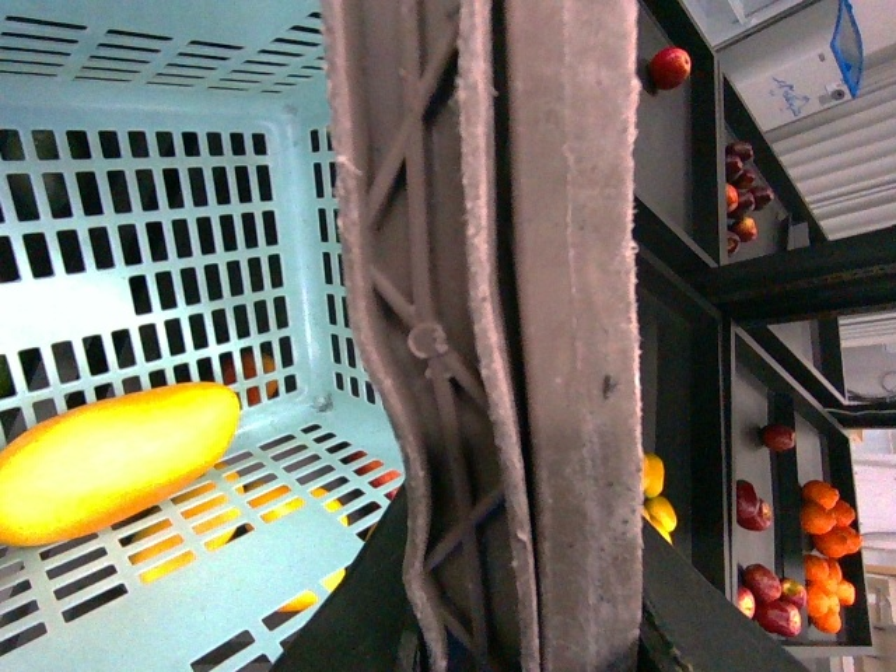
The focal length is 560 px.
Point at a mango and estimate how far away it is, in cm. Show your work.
Pixel: (112, 459)
Edges: (96, 402), (133, 514)
Apparent span = √((133 − 96)² + (514 − 402)²) = 118 px
Real span ≈ 5.8 cm
Distance = focal length × real span / apparent span = 560 × 5.8 / 118 = 27.5 cm
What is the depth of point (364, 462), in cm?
31.9
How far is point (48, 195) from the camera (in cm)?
26.4
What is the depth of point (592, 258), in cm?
6.8
